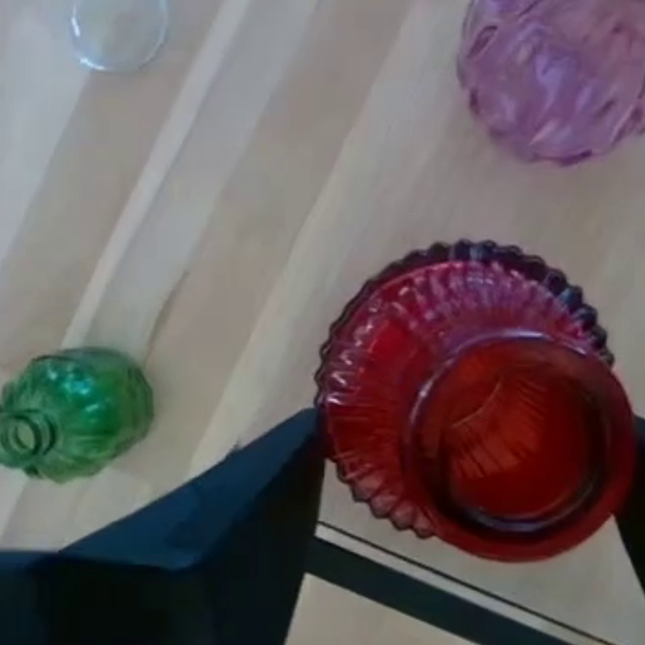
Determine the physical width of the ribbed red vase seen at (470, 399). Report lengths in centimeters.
5cm
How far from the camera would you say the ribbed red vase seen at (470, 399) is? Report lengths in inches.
4in
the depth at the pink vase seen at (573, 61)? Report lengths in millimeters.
146mm
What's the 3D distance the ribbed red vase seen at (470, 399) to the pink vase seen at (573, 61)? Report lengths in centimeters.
10cm
